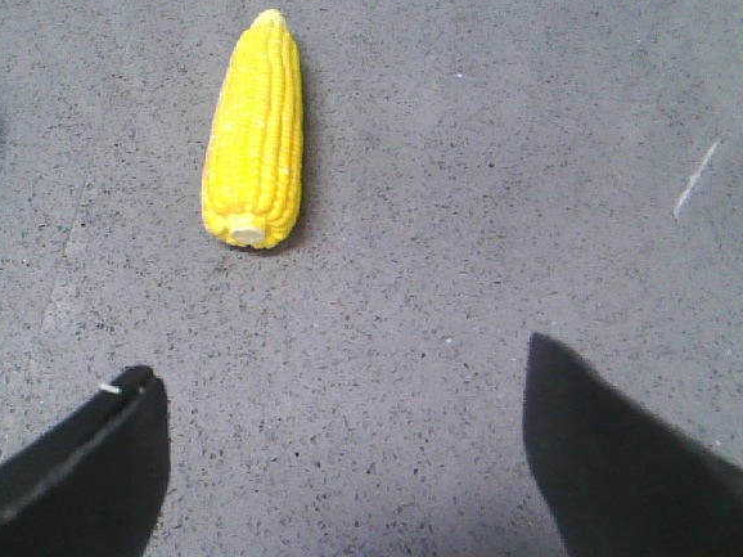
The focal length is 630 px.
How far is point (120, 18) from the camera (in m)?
0.459
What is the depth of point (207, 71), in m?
0.426
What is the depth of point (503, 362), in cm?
30.2
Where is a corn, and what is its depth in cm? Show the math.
Pixel: (252, 176)
Edges: (212, 126), (301, 129)
Size in the image = sqrt((301 - 212)^2 + (129 - 126)^2) = 89 px
Real size: about 4.8 cm
Depth = focal length * real size / size in the image = 630 * 4.8 / 89 = 34.0 cm
